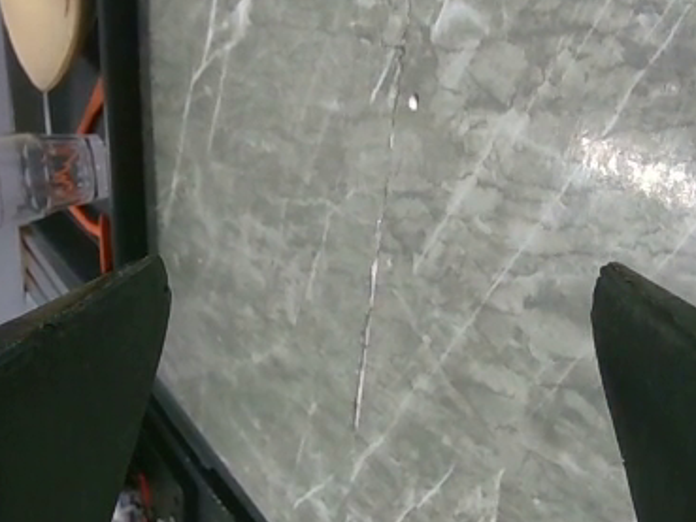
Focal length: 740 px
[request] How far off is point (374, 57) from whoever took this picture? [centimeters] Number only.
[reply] 26.0
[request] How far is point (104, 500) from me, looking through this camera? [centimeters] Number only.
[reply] 12.7
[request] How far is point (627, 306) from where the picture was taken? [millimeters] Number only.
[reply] 123
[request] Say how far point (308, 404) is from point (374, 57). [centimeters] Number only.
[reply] 16.9
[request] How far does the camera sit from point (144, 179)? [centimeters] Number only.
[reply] 46.7
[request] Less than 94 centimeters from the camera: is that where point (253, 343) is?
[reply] yes
